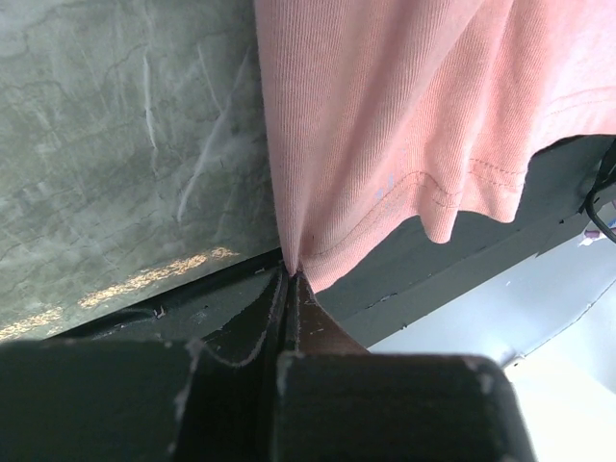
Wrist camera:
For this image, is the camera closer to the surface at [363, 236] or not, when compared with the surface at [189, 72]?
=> no
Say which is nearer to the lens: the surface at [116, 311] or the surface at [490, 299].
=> surface at [116, 311]
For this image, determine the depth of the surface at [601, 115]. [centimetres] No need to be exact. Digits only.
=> 19
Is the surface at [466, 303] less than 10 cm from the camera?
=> no
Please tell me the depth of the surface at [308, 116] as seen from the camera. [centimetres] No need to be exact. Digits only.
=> 11
